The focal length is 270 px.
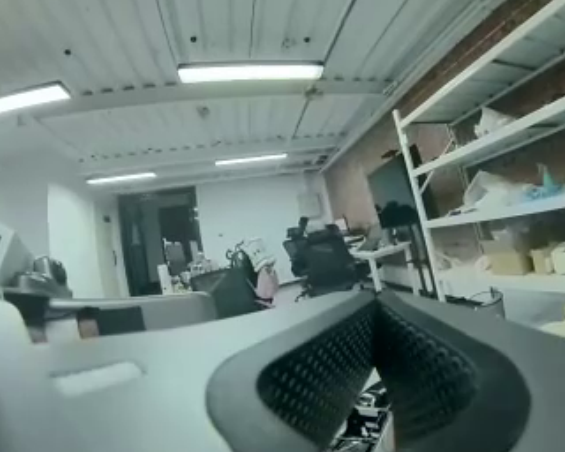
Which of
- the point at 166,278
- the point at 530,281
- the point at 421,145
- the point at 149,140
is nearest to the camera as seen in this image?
the point at 530,281

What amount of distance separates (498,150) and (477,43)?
35.10 inches

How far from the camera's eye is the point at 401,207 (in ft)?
7.654

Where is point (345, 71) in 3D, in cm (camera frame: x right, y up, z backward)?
(59.5, 165.2, -250.0)

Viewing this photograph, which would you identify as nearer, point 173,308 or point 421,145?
point 173,308

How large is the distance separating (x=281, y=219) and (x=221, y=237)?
1.290 meters

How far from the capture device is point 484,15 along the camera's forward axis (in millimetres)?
1120

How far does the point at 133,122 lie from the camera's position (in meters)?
3.355

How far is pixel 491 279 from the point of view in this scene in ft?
4.014

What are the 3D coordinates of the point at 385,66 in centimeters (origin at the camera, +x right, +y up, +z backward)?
(104.5, 173.9, -239.9)

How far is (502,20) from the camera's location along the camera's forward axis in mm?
1032

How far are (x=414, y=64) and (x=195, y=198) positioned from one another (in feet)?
17.012

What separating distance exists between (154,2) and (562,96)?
2760 millimetres

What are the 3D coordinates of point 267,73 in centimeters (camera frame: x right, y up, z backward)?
(-17.7, 116.2, -191.0)

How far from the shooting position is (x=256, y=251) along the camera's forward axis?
3.135 m

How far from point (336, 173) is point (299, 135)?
1.185m

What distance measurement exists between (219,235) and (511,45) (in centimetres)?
571.1

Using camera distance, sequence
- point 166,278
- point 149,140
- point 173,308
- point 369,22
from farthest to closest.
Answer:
point 149,140 → point 166,278 → point 369,22 → point 173,308

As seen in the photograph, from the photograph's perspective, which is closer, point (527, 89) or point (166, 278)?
point (527, 89)

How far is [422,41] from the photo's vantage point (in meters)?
1.926

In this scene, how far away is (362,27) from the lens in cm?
180.0

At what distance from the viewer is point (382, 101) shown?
278.1 cm
